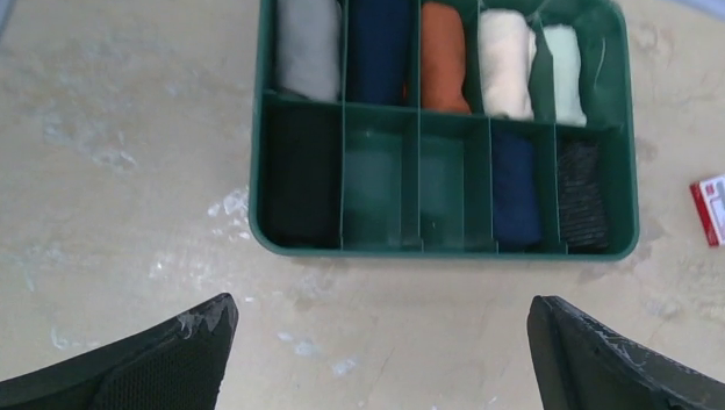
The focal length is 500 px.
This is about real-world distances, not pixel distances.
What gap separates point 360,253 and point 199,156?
0.174 meters

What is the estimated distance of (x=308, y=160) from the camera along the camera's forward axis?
38.1 centimetres

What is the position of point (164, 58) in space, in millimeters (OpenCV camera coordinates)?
(-166, -123, 446)

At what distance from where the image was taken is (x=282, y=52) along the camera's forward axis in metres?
0.410

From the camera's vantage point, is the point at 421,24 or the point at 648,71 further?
the point at 648,71

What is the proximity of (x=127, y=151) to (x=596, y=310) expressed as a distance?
0.440 meters

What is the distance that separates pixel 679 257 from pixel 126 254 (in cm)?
51.5

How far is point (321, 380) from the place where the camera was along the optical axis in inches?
16.32

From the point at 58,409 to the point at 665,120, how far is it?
576mm

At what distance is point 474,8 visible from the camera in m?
0.443

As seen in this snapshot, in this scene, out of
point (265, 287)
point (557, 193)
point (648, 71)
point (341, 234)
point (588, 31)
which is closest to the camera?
point (341, 234)

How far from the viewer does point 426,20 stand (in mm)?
429

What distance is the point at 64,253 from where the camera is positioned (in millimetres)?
409

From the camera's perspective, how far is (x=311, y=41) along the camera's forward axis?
0.404 metres

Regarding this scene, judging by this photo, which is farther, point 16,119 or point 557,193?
point 16,119

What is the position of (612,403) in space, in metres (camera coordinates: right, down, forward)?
(0.050, 0.039, 0.093)

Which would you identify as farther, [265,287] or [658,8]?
[658,8]

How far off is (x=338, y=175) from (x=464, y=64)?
0.520ft

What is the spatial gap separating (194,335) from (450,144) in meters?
0.370

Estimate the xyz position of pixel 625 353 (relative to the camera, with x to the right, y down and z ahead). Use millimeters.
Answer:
(53, 30, 93)

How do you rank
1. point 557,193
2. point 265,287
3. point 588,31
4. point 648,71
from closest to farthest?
point 557,193 < point 265,287 < point 588,31 < point 648,71

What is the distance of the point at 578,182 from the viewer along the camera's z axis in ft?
1.341

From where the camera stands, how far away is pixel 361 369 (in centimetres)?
42.0
